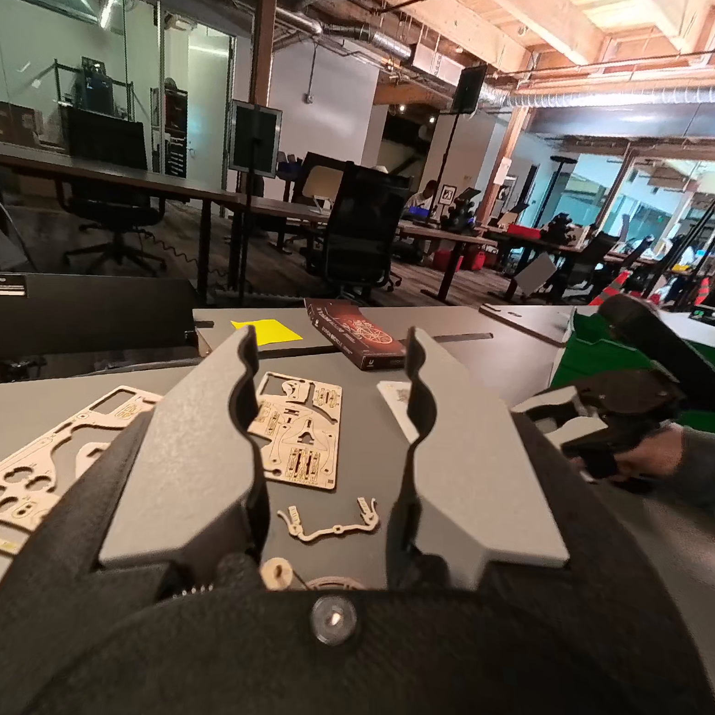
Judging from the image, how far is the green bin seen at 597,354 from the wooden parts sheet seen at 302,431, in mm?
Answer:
approx. 400 millimeters
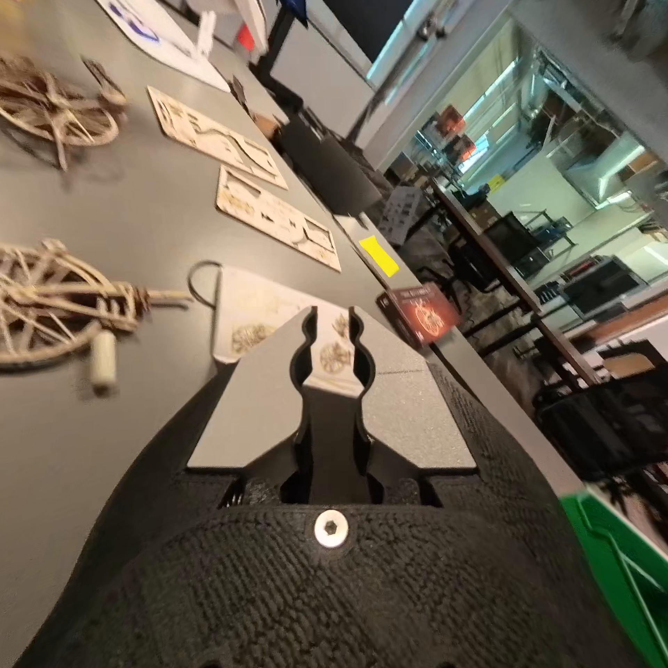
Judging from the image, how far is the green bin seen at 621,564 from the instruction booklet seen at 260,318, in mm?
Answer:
approx. 292 millimeters
